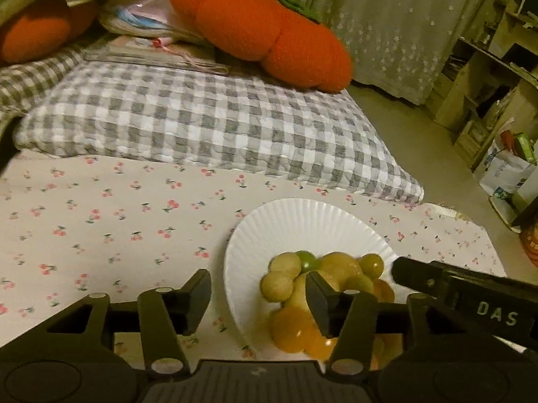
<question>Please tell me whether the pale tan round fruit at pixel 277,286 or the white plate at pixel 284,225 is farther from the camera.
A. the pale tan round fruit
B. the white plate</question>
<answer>B</answer>
